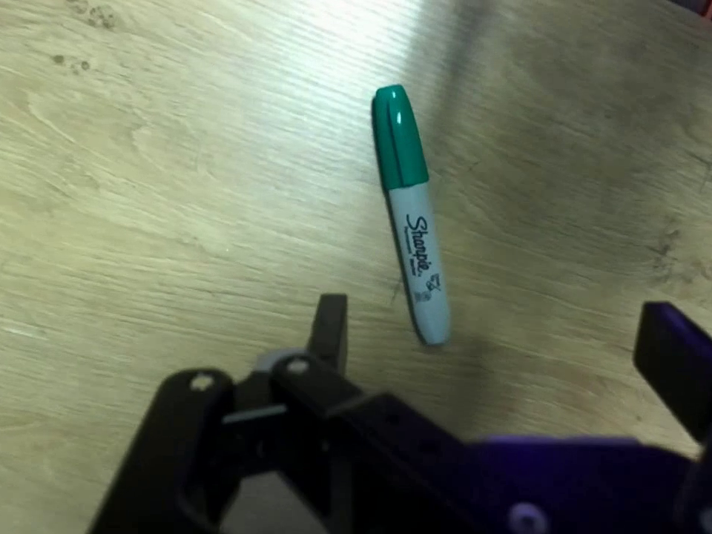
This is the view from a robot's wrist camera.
- Give the depth of the marker at (412, 214) relative to the camera. I need it in meters. Return JSON.
- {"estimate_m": 0.289}
- what depth is the lettering at (418, 245) at
I need it in meters. Return JSON.
- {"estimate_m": 0.291}
- Roughly how far is the lettering at (418, 245) from the marker at (412, 214) in the actual scene (meters)? Return JSON.
- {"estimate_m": 0.017}
- How far is the surface at (597, 428) from where the picture was taken (meters)? Return JSON.
- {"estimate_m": 0.332}
- depth from camera for the surface at (472, 263)
I need it in meters. Return JSON.
- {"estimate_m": 0.310}
- Give me the direct distance from the surface at (144, 114) to the surface at (534, 306). I need it in meters. Return JSON.
- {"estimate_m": 0.239}
- Is the surface at (193, 512) or the surface at (256, 146) the nearer one? Return JSON.
- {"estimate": "surface at (193, 512)"}
